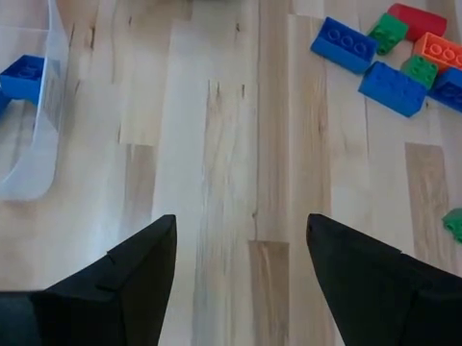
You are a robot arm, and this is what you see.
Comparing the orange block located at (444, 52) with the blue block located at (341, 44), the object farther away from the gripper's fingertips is the orange block.
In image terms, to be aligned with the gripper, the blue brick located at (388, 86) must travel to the left.
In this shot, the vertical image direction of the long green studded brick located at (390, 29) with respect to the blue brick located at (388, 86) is up.
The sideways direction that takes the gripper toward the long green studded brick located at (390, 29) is right.
